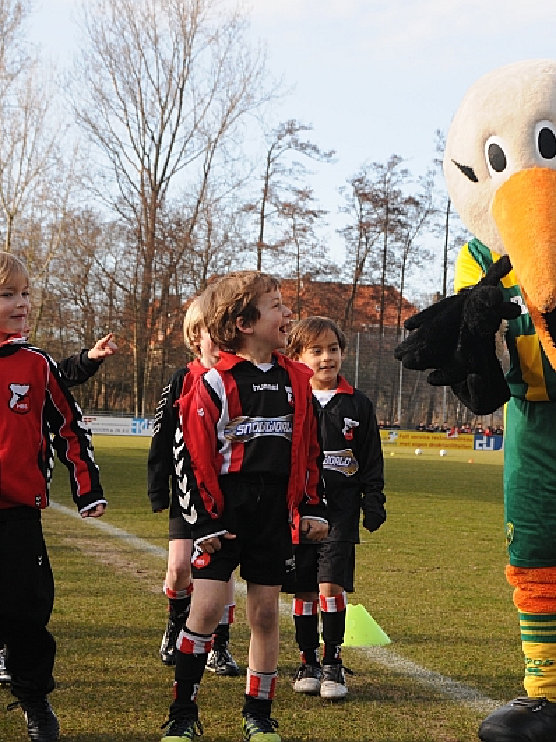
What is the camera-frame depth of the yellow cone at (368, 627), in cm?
557.4
